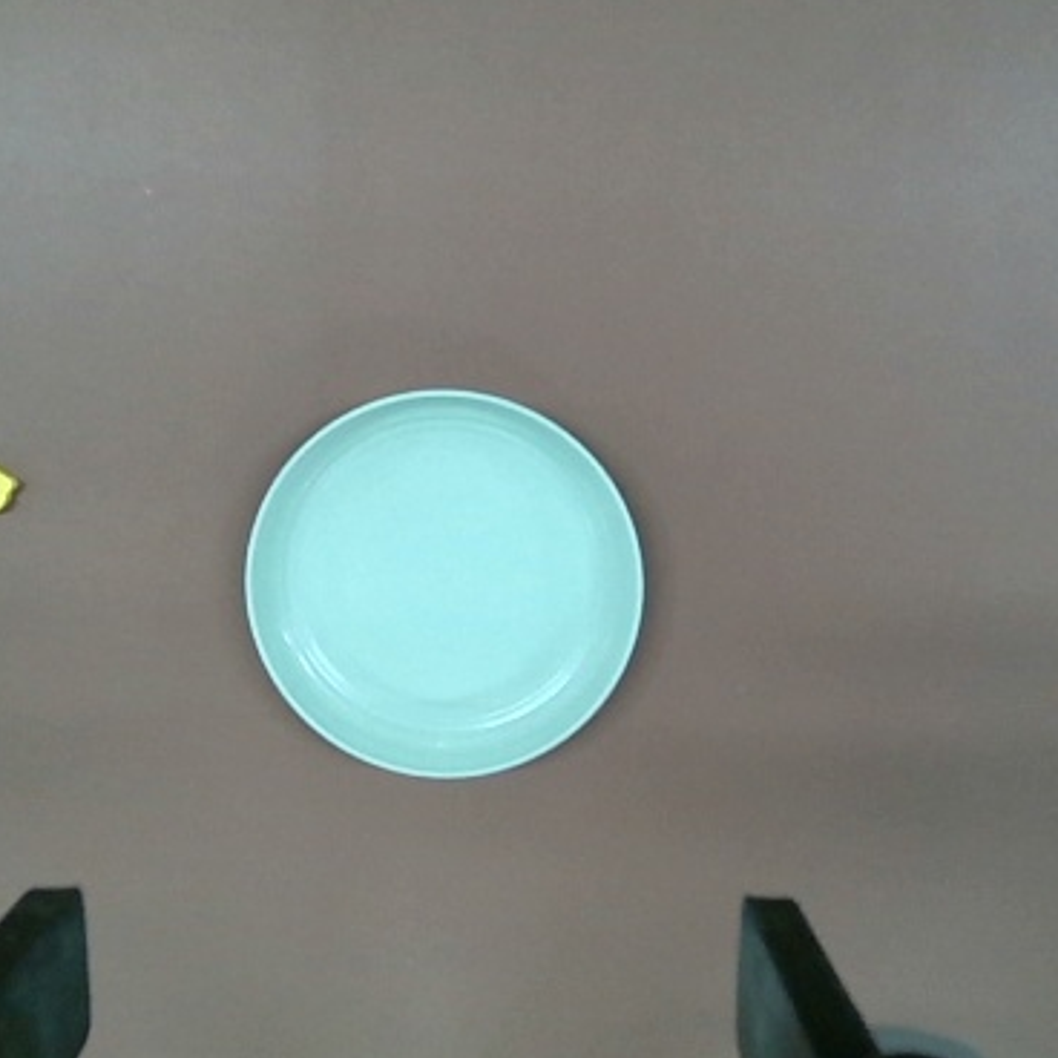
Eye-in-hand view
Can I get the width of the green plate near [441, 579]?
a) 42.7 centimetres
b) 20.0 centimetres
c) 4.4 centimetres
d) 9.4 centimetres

b

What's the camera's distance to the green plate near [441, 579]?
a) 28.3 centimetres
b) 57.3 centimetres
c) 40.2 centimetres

b

